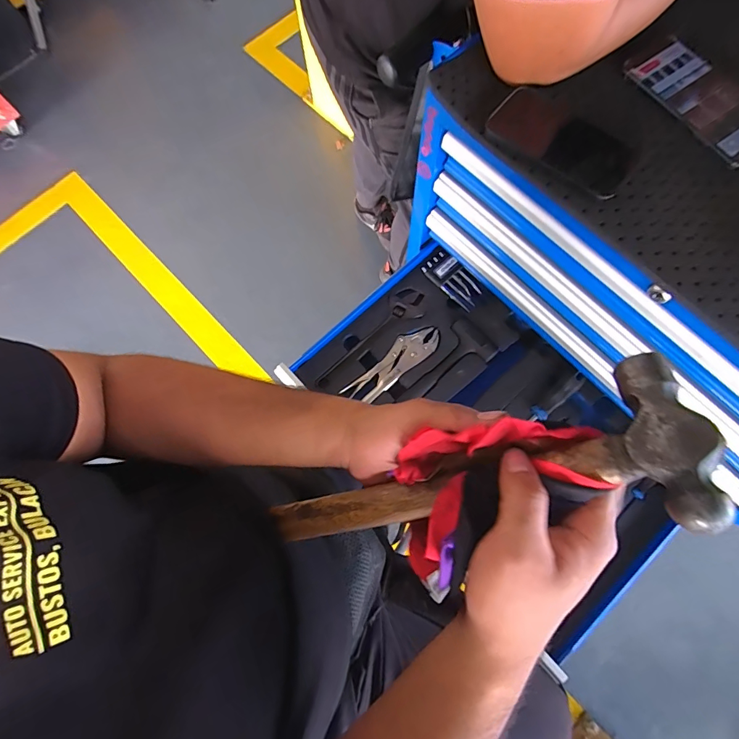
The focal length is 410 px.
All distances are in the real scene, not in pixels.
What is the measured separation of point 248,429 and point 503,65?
43.6 centimetres

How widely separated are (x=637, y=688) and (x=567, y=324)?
1.203 m

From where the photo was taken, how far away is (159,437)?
1.069ft

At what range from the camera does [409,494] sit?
289 mm

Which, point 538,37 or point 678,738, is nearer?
point 538,37

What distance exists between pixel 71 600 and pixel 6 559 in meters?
0.035

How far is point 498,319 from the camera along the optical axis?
738 mm

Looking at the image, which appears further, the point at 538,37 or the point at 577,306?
the point at 577,306

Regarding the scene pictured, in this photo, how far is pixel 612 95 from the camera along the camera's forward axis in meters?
0.457

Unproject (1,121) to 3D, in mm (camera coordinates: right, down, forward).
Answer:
(-1441, -972, 1609)

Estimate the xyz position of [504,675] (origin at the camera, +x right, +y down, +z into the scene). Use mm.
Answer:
(74, 168, 225)

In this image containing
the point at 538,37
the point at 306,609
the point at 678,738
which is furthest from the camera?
the point at 678,738

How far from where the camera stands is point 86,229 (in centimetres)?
162.4

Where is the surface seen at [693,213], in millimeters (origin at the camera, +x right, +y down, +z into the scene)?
(326, -158, 414)

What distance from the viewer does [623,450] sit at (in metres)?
0.222

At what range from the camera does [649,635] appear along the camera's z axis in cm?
121.1

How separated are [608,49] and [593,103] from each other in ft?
0.162

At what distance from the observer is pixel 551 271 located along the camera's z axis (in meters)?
0.601

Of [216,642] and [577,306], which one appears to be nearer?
[216,642]

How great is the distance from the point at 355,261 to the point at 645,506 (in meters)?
1.833

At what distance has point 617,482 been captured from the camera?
22.4 centimetres

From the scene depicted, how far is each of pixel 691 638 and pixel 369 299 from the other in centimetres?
136.9

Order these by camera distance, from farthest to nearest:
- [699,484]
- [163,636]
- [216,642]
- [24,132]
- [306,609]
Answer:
1. [24,132]
2. [306,609]
3. [216,642]
4. [163,636]
5. [699,484]
